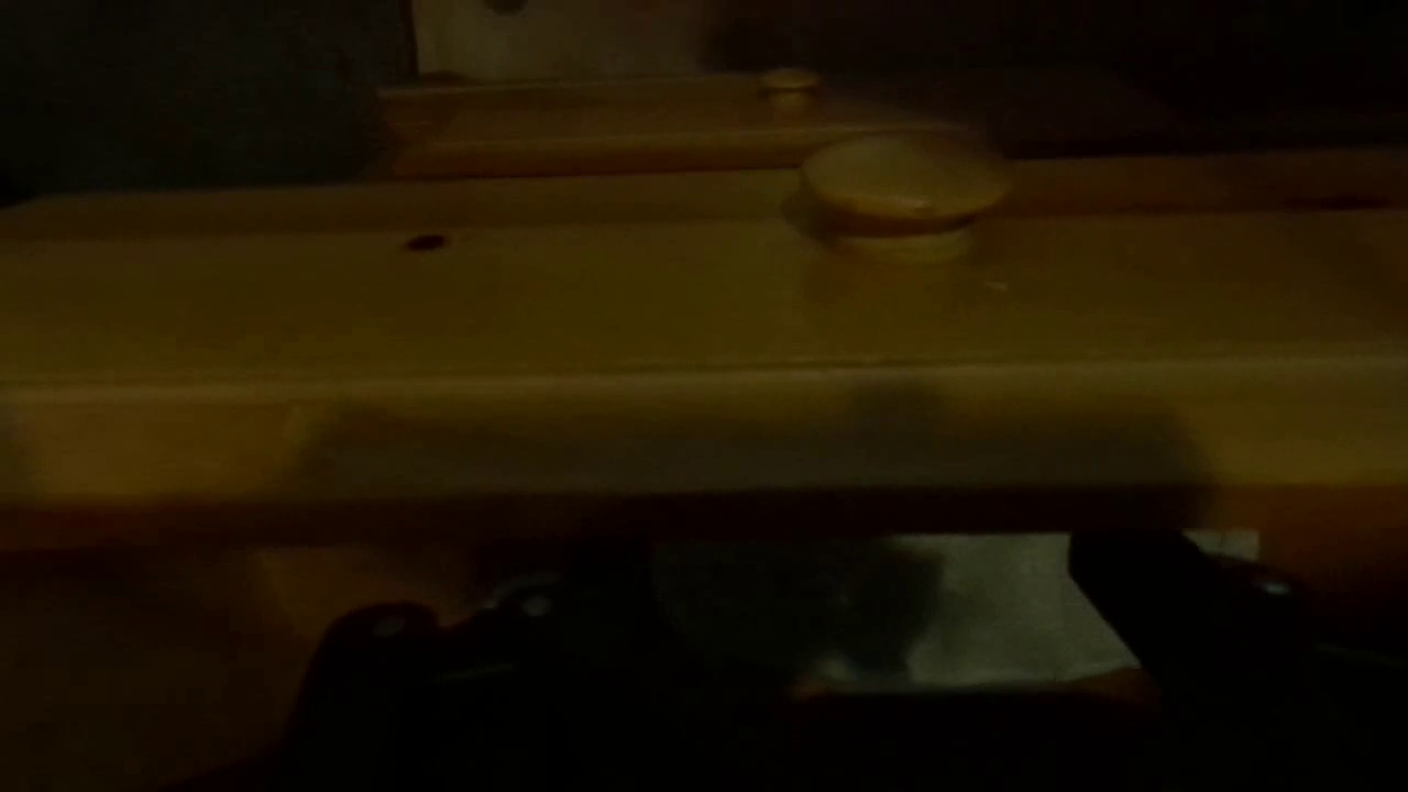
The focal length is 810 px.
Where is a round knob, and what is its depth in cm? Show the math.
Position in the image: (789, 84)
Endpoints: (761, 91), (815, 91)
Size in the image = 815 - 761 = 54 px
Physical size ~ 3.8 cm
Distance = focal length * physical size / size in the image = 810 * 3.8 / 54 = 57.0 cm
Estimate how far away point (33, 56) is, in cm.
77.2
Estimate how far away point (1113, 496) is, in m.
0.12
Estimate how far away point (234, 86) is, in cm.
78.3
